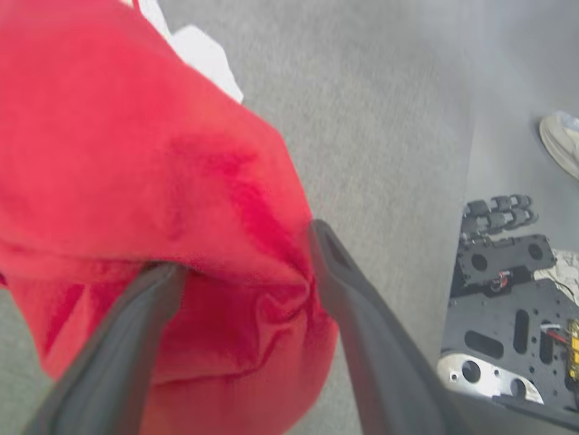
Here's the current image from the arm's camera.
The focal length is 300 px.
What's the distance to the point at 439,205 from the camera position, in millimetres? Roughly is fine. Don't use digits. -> One hundred eighty-nine millimetres.
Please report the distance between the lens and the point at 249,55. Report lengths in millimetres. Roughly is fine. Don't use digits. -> One hundred sixty-four millimetres.
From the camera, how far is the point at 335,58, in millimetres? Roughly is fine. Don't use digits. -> One hundred eighty-four millimetres.
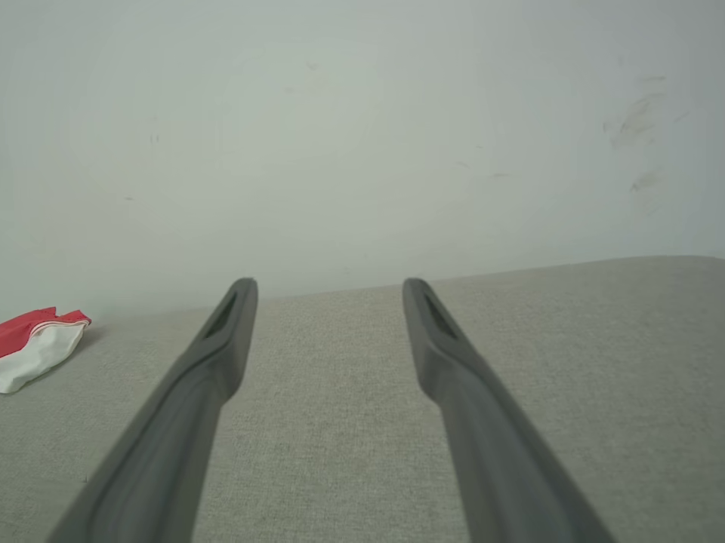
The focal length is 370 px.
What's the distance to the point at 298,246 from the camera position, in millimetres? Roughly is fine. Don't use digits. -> Six hundred seventy-three millimetres.
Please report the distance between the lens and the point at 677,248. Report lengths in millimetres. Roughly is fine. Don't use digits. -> Six hundred sixteen millimetres.
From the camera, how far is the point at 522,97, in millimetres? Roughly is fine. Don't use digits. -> Five hundred thirty-nine millimetres.
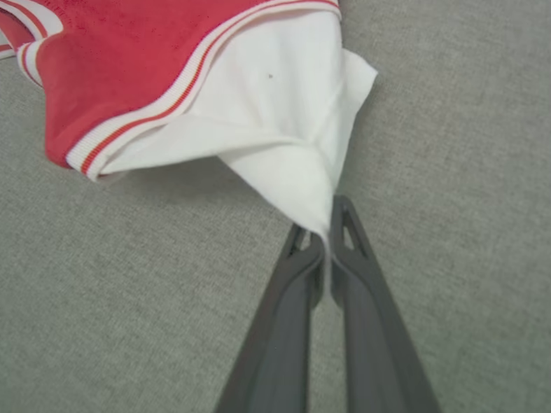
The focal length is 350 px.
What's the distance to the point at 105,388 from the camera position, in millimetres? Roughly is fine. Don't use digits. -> One hundred fifty-two millimetres.
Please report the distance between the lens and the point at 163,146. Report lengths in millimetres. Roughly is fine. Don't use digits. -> One hundred forty-five millimetres.
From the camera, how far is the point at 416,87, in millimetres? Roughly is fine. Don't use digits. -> One hundred sixty-seven millimetres.
